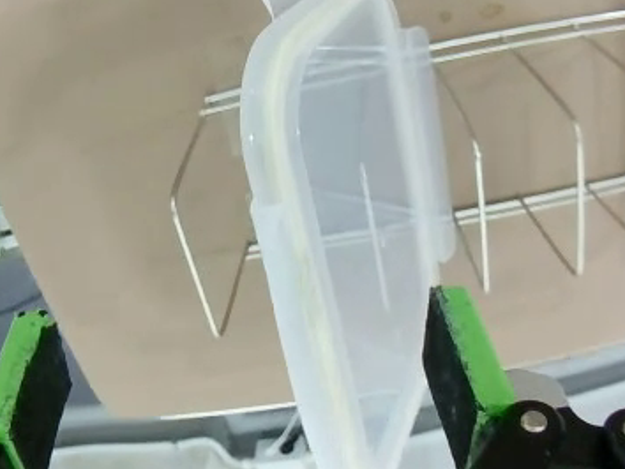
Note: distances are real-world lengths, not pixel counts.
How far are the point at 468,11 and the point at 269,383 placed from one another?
10.03 inches

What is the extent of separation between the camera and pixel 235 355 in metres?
0.395

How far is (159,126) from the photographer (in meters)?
0.325

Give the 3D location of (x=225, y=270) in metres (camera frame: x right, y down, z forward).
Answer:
(-0.050, 0.021, 0.364)

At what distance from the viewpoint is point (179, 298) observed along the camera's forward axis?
37.7 centimetres

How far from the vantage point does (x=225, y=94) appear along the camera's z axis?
31.3 cm

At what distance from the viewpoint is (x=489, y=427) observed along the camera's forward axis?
0.331 ft

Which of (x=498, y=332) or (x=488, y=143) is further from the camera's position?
(x=498, y=332)

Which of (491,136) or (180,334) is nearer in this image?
(491,136)

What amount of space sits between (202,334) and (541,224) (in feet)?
0.689

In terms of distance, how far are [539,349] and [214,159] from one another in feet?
0.750

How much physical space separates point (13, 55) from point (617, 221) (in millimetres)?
346

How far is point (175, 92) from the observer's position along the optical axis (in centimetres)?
31.5

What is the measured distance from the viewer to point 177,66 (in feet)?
1.011

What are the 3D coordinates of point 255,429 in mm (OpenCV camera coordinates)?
(-153, 544, 1724)

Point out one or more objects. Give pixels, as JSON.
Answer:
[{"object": "wire rack", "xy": [527, 46]}]

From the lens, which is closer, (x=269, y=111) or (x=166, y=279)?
(x=269, y=111)

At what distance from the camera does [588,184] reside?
325mm
